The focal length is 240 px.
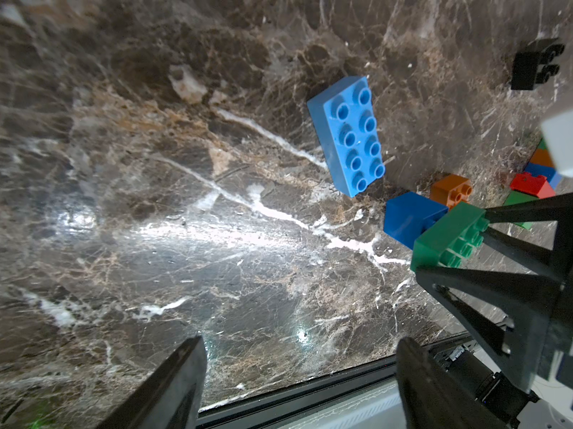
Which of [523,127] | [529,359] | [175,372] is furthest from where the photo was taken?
[523,127]

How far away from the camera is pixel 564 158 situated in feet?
0.320

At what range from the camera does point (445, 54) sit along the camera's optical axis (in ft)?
0.585

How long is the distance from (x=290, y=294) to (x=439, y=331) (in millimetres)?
361

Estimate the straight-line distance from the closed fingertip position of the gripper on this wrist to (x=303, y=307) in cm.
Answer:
12.8

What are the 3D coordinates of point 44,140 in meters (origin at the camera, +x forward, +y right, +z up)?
(0.104, -0.099, 0.029)

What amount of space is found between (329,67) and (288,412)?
1.066 feet

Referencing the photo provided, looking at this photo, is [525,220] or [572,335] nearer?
[572,335]

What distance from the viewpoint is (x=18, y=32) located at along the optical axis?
0.296ft

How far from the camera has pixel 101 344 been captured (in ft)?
0.489

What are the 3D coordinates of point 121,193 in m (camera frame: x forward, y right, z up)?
(0.123, -0.081, 0.010)

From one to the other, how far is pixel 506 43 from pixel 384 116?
147 mm

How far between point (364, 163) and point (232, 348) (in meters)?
0.171

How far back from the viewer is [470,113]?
21.9cm

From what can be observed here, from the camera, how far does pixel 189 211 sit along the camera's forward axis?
5.54 inches

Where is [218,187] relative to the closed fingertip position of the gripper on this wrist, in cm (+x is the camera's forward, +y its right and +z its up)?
(4.8, -4.4, 6.5)

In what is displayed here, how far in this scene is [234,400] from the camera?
0.746 feet

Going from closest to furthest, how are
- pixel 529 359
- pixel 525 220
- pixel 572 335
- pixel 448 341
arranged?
pixel 572 335
pixel 529 359
pixel 525 220
pixel 448 341

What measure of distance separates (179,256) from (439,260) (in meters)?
0.174

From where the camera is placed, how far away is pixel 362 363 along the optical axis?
319mm

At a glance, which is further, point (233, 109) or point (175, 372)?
point (233, 109)

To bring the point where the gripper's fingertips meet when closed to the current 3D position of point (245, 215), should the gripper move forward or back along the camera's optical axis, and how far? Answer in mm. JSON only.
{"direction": "forward", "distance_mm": 62}

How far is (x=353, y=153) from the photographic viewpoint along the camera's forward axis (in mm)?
150

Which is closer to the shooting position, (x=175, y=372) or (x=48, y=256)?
(x=175, y=372)

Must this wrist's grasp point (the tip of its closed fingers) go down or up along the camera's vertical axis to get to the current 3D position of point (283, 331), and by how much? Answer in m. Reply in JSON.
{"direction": "down", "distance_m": 0.050}

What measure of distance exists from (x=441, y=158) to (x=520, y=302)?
149 millimetres

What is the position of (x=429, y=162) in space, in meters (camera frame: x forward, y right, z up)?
(0.220, 0.135, 0.046)
